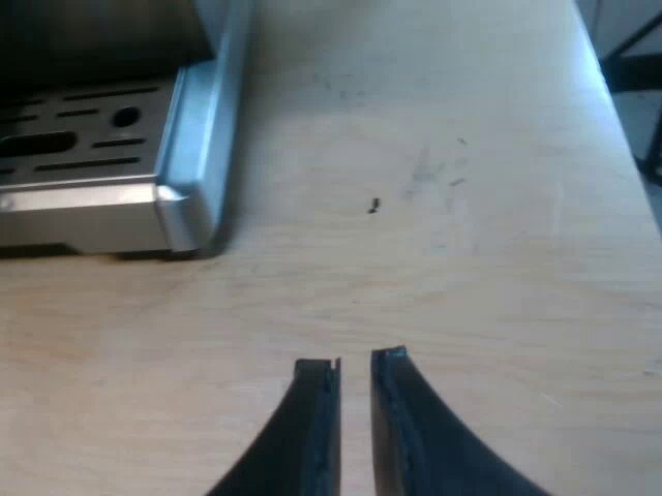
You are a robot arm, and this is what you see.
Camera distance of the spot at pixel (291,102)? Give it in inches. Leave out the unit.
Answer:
18.5
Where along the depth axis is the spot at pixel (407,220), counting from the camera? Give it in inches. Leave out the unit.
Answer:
15.3
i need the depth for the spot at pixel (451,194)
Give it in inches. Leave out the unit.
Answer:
15.6
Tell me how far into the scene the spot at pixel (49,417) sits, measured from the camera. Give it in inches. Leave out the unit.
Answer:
13.6
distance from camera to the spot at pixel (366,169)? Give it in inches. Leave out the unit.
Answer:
16.5
